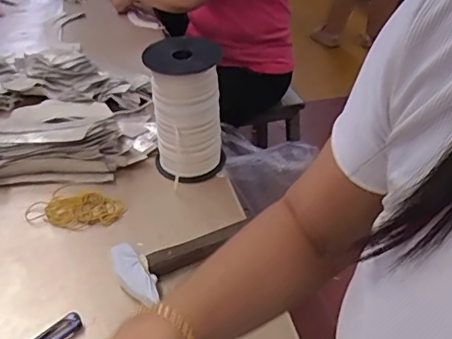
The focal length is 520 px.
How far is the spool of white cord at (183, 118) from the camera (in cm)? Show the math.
Edges: (180, 36), (186, 182)
Physical size ≈ 19.1 cm
Size in pixels = √((186 − 180)² + (182 − 36)²) = 146 px
Distance = focal length × physical size ÷ size in pixels = 520 × 19.1 ÷ 146 = 68.0 cm
